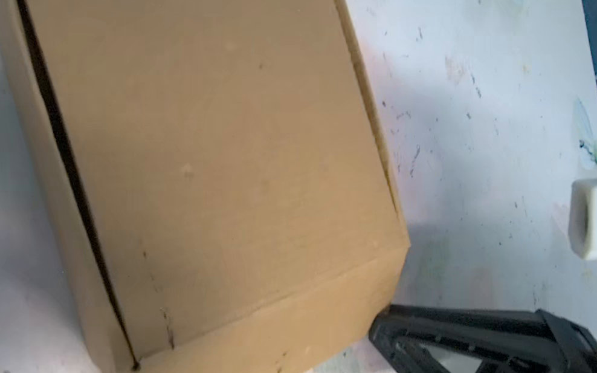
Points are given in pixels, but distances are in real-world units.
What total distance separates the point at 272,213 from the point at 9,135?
0.381 feet

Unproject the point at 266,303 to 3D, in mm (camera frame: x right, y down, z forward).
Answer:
(-13, 44, 155)

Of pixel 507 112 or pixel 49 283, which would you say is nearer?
pixel 49 283

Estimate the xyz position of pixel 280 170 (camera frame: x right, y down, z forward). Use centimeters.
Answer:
(-0.9, -0.5, 17.7)

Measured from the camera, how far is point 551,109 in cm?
50.6

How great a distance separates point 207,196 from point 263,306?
0.149 ft

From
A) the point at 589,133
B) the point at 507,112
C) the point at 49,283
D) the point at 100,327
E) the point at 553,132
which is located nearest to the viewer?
the point at 100,327

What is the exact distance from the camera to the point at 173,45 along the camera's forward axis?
0.162 metres

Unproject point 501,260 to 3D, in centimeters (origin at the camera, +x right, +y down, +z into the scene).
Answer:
(17.4, 6.5, 37.6)

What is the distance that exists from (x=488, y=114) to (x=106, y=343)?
1.280 feet

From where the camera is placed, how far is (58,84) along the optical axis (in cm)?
13.2

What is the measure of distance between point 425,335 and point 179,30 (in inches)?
7.00

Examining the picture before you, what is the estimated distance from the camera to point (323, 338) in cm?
19.7

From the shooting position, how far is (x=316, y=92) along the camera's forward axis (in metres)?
0.202

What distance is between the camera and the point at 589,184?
190 millimetres

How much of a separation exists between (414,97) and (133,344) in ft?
0.962

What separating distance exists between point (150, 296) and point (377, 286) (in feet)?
0.403

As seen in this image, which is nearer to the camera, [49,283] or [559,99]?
[49,283]

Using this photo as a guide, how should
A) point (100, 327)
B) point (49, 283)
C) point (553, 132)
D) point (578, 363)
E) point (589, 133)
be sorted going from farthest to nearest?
point (589, 133) > point (553, 132) > point (578, 363) > point (49, 283) > point (100, 327)

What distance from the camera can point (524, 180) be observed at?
1.418 ft

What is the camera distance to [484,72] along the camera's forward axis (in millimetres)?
430

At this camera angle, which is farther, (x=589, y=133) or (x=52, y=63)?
(x=589, y=133)

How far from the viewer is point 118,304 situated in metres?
0.122
